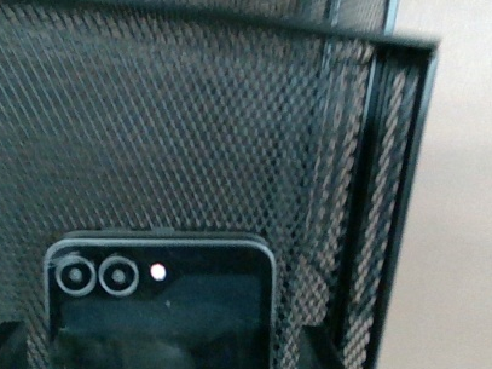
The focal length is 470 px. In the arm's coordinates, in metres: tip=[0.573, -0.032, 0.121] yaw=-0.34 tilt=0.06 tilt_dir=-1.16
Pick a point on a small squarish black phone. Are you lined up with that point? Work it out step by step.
Small squarish black phone: pixel (160, 346)
Where the gripper would land: (166, 336)
Offset right in the image ≈ -0.001 m
Offset up in the image ≈ 0.007 m, after correcting for the viewing angle (in raw pixels, the point is below the landing spot)
Image right, in the arm's axes = (cos(yaw), sin(yaw)) = (cos(-0.34), sin(-0.34)) = (0.943, -0.333)
Image up, in the arm's axes = (-sin(yaw), cos(yaw)) = (0.333, 0.943)
Move = offset right · image right + offset up · image up = -0.001 · (0.943, -0.333) + 0.007 · (0.333, 0.943) = (0.001, 0.007) m
Goal = tip + move = (0.573, -0.032) + (0.001, 0.007) = (0.574, -0.025) m
Distance to move = √(0.001² + 0.007²) = 0.007 m
Lined up (within 0.02 m)? 0.007 < 0.02, so yes
